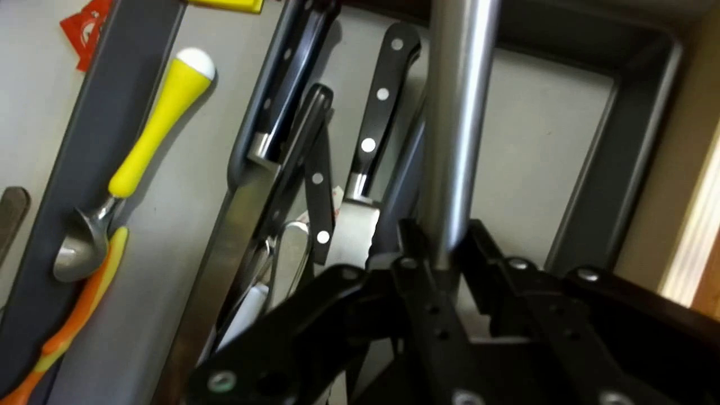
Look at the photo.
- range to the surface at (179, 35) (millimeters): 314
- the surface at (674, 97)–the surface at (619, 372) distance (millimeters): 196
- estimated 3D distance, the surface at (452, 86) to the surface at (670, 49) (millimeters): 157
